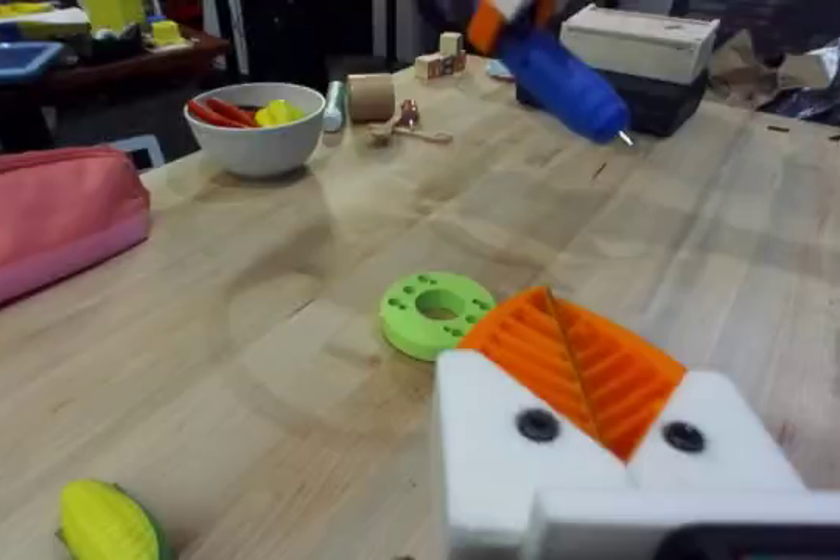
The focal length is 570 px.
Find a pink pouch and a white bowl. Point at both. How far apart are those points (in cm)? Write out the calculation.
Pink pouch: at (30, 215), depth ≈ 46.2 cm
White bowl: at (257, 153), depth ≈ 59.8 cm
Difference across the image ≈ 17.0 cm
Depth difference = 59.8 − 46.2 = 13.6 cm
Straight-line distance = √(difference across the image² + depth difference²) = √(17.0² + 13.6²) = 21.8 cm
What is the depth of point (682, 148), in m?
0.72
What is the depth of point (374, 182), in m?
0.64
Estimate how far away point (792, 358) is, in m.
0.42
